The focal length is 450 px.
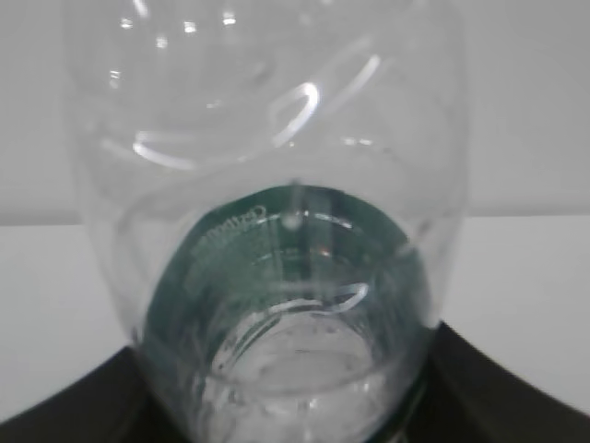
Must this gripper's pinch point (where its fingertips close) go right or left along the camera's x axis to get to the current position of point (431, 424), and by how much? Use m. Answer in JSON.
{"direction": "right", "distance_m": 0.025}

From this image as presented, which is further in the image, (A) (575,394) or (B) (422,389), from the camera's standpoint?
(A) (575,394)

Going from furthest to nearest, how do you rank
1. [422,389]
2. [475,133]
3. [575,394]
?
[475,133] > [575,394] > [422,389]

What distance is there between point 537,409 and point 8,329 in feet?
1.212

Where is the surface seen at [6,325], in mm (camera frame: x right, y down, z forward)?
(-215, 90, 338)

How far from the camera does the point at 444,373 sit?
0.251 feet

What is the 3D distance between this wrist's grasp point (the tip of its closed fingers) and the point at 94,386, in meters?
0.057

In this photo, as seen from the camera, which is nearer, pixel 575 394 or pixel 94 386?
pixel 94 386

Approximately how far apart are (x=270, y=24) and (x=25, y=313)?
292 mm

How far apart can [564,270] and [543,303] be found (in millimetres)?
43

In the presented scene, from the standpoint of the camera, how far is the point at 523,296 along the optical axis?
0.313m

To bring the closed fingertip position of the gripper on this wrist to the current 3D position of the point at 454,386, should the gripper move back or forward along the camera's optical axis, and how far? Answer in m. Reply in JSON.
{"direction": "back", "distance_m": 0.049}

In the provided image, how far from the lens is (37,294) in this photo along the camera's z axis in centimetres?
36.7

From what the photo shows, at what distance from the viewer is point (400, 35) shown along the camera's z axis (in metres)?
0.357

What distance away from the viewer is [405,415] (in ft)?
0.320

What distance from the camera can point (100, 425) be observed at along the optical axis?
0.204 feet

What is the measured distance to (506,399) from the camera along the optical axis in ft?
0.225

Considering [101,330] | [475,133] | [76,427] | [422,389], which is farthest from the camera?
[475,133]

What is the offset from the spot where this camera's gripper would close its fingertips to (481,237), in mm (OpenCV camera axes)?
(155, 2, 258)

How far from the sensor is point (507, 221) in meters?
0.397

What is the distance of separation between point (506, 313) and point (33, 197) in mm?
463

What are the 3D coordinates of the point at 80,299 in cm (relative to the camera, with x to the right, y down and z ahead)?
(-16.9, 7.4, 35.7)

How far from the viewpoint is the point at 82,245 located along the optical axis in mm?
427

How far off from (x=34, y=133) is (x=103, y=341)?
0.787ft

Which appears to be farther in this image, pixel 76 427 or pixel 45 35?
pixel 45 35

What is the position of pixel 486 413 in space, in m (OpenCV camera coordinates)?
(0.027, 0.029, 0.064)
